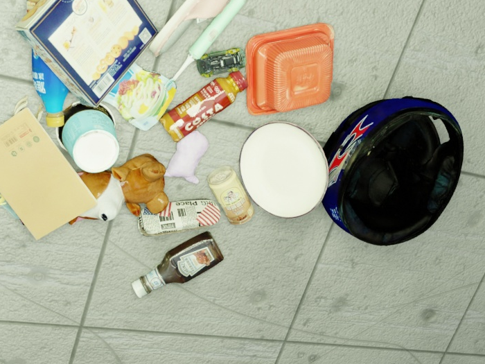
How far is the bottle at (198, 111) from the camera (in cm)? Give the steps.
Edge pixels: (166, 131), (244, 77)
Physical size: about 17.7 cm
Size in pixels = sqrt((244 - 166)^2 + (131 - 77)^2) = 95 px
Focal length: about 640 px
Distance from the camera = focal length * physical size / size in pixels = 640 * 17.7 / 95 = 119.2 cm
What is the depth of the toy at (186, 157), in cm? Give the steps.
Edge pixels: (198, 130), (184, 179)
Physical size: about 9.8 cm
Size in pixels = sqrt((198 - 184)^2 + (179 - 130)^2) = 51 px
Distance from the camera = focal length * physical size / size in pixels = 640 * 9.8 / 51 = 123.0 cm
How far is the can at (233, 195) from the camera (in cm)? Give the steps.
Edge pixels: (216, 168), (245, 222)
Physical size: about 12.3 cm
Size in pixels = sqrt((245 - 216)^2 + (222 - 168)^2) = 61 px
Distance from the camera = focal length * physical size / size in pixels = 640 * 12.3 / 61 = 129.0 cm
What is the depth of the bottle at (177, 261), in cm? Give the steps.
Edge pixels: (133, 292), (216, 243)
Physical size: about 20.0 cm
Size in pixels = sqrt((216 - 133)^2 + (292 - 243)^2) = 96 px
Distance from the camera = focal length * physical size / size in pixels = 640 * 20.0 / 96 = 133.3 cm
